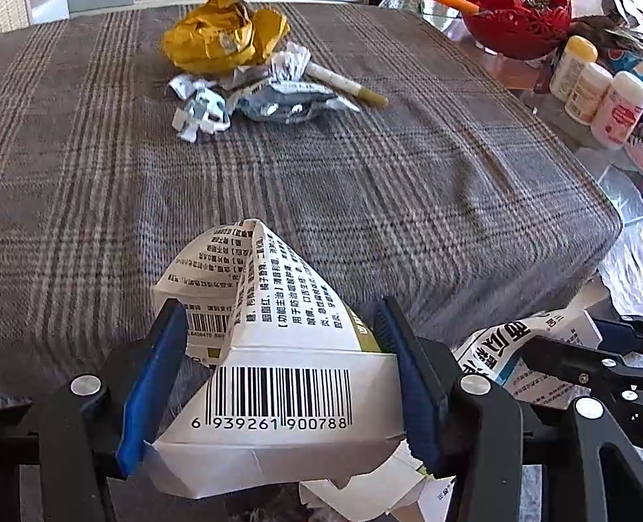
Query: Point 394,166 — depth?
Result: It's about 342 mm away.
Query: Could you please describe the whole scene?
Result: A gripper with black and blue jaws is around a crumpled white package printed with text and a barcode, in front of a surface covered with plaid cloth. Crumpled gold and silver wrappers and a cigarette-like stick lie on the cloth. Small bottles and a red openwork bowl stand off to the right, and more printed packaging lies below.
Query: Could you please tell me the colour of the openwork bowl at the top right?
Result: The bowl is red.
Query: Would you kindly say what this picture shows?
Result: It shows a gripper at a crumpled printed package, with a plaid-covered surface holding a few crumpled wrappers behind it.
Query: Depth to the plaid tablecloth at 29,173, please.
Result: The camera is 271 mm from the plaid tablecloth at 29,173.
